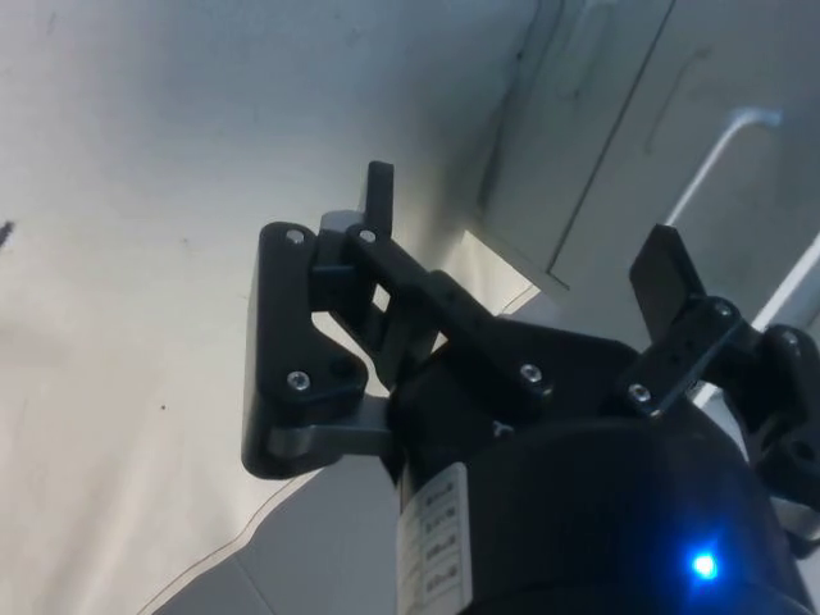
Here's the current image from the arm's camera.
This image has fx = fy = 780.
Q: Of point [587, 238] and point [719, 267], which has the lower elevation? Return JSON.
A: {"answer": "point [587, 238]"}
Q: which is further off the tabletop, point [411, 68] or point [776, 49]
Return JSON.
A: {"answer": "point [776, 49]"}
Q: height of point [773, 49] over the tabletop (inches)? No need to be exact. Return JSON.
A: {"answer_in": 6}
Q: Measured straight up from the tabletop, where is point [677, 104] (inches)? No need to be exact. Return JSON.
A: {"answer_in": 5}
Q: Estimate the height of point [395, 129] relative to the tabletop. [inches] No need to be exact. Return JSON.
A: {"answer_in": 0}
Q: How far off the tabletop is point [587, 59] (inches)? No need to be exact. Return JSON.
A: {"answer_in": 2}
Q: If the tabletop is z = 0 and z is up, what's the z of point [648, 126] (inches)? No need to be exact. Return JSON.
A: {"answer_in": 4}
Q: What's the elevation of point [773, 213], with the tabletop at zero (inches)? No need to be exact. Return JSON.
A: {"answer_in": 8}
